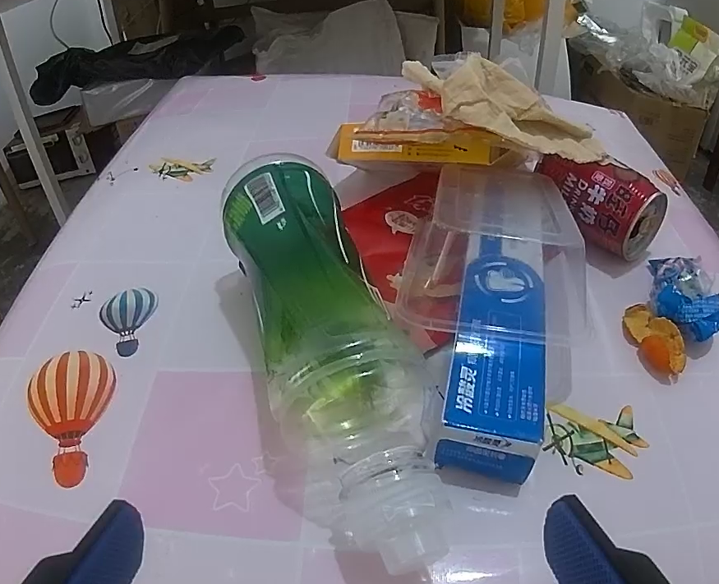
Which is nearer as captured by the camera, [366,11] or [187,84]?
[187,84]

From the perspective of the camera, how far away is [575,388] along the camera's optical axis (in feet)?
0.865

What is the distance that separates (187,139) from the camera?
1.729 feet

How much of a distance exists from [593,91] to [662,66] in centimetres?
28.1

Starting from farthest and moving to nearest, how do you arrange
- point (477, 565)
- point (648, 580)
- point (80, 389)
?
point (80, 389)
point (477, 565)
point (648, 580)

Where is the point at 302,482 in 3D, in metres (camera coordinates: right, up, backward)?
(-0.027, -0.090, -0.226)

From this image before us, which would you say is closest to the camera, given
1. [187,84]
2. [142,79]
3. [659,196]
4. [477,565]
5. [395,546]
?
[395,546]

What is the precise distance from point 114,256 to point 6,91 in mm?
881

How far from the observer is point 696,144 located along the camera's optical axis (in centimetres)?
134.3

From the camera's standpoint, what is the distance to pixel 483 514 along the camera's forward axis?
211mm

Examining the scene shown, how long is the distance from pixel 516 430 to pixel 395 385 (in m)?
0.058

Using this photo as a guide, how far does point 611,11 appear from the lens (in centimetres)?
177.7

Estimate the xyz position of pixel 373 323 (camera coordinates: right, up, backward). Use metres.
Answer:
(0.006, -0.013, -0.213)

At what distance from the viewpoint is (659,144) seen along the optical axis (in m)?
1.355

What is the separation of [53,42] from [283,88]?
1368mm

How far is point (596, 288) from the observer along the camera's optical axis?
32.7cm

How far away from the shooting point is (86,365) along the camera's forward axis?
28.1 centimetres

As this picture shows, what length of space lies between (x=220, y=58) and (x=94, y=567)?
4.025 feet

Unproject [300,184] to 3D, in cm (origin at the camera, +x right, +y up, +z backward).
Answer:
(-3.2, 6.0, -27.6)

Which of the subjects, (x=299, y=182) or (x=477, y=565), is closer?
(x=477, y=565)

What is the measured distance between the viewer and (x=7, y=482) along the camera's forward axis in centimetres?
21.6

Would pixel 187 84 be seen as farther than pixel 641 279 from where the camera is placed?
Yes

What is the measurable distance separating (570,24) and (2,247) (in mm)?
2043
